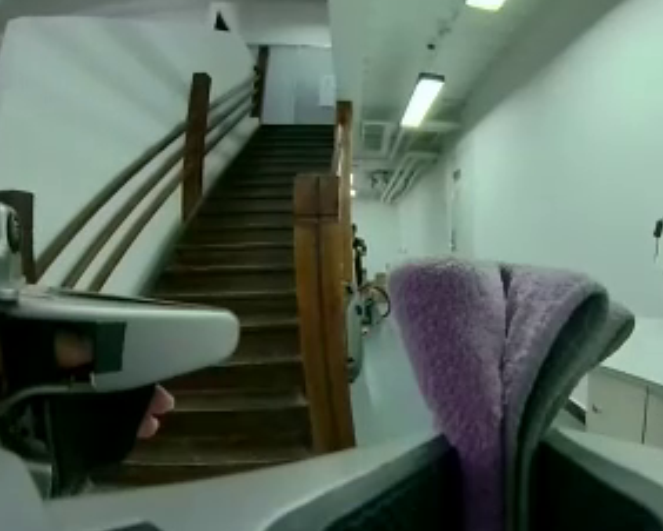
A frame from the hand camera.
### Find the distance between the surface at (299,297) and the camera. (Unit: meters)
1.244 m.

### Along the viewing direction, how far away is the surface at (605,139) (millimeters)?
1138 mm.

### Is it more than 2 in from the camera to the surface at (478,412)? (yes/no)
Yes.

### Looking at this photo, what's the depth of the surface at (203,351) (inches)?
6.9 in.

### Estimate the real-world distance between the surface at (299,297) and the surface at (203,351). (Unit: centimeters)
107.2 cm.

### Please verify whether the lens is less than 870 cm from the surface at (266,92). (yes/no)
Yes.

